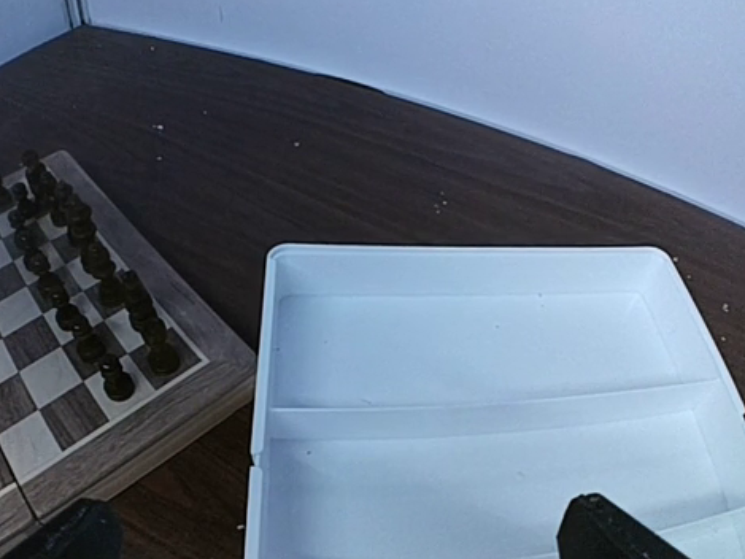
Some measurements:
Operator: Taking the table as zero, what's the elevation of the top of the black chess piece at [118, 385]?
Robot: 4.2 cm.
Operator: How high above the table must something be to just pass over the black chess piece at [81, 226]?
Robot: 6.2 cm.
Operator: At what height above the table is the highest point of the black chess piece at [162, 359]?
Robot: 3.5 cm.
